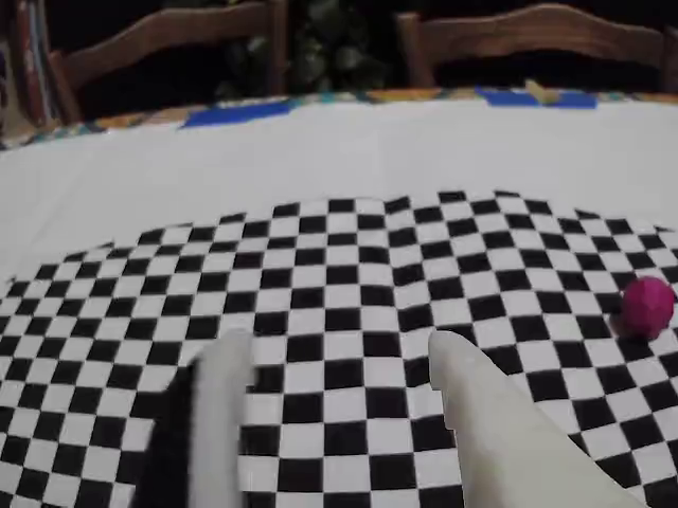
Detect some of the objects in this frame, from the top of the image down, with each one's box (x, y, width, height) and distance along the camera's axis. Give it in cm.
wooden chair: [49, 0, 238, 124]; 72.8 cm
wooden chair: [396, 4, 282, 88]; 66.3 cm
white sheet: [0, 101, 678, 177]; 45.9 cm
black and white checkered sheet: [0, 192, 678, 316]; 33.2 cm
magenta ball: [622, 277, 52, 62]; 28.1 cm

